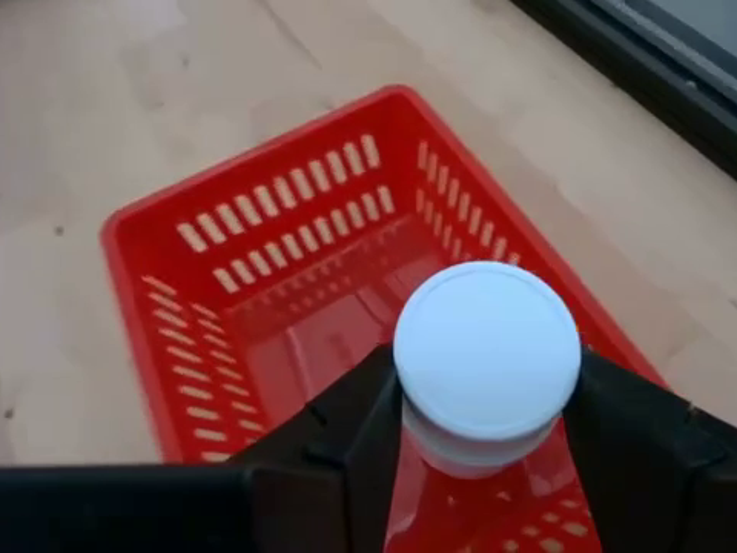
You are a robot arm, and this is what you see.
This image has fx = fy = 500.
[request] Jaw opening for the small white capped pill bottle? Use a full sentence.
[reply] The estimated width of the small white capped pill bottle is 3.4 centimetres.
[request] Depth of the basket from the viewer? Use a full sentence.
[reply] Along the camera's viewing axis, the basket is 18.7 centimetres out.
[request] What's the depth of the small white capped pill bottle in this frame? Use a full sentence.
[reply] In this image, the depth of the small white capped pill bottle is roughly 9.0 centimetres.
